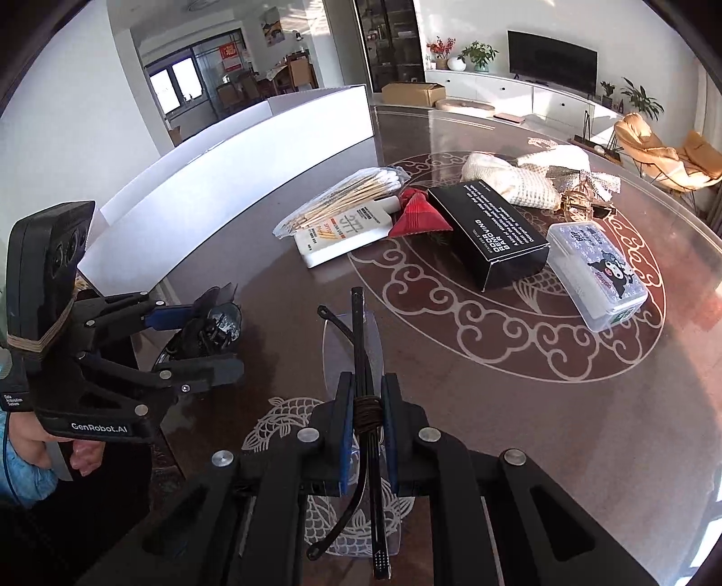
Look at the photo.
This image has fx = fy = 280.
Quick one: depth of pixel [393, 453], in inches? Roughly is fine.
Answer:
3 inches or so.
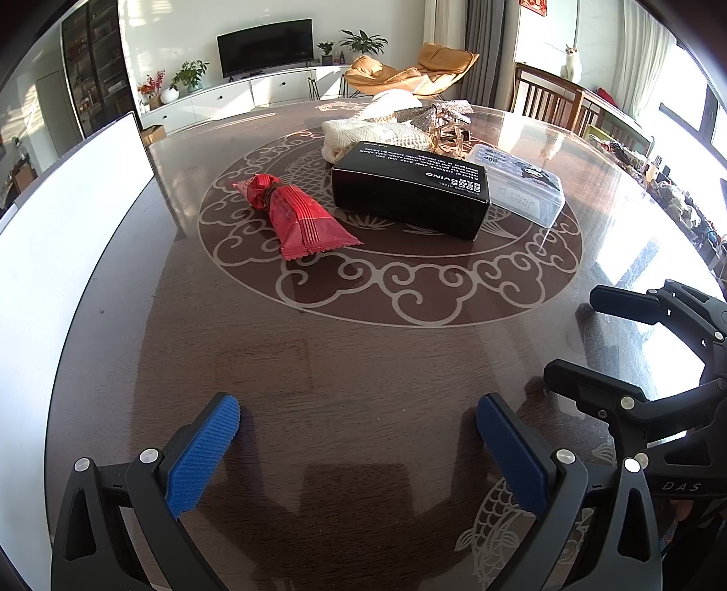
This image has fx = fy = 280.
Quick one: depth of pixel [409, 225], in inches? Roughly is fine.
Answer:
7 inches or so.
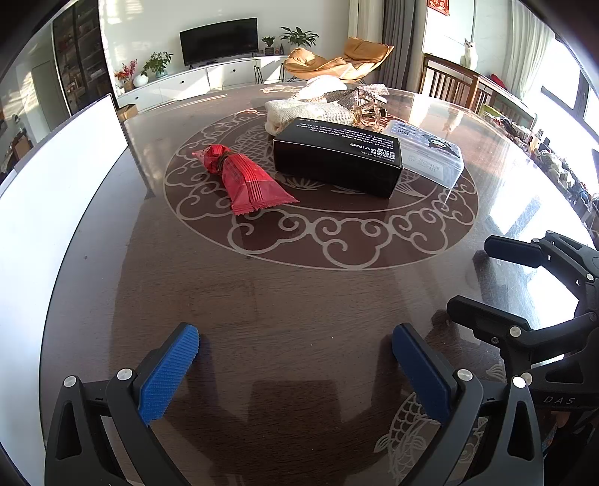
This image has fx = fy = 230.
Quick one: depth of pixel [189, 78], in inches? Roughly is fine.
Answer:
70 inches or so.
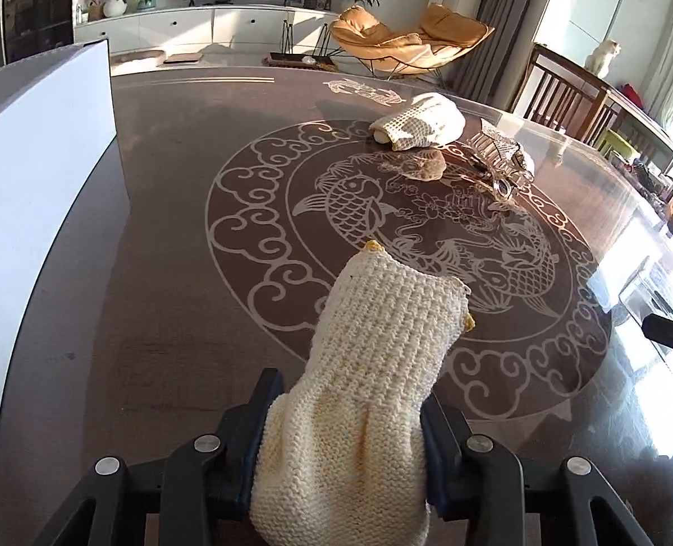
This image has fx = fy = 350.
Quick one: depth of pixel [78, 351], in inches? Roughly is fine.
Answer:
5 inches or so.
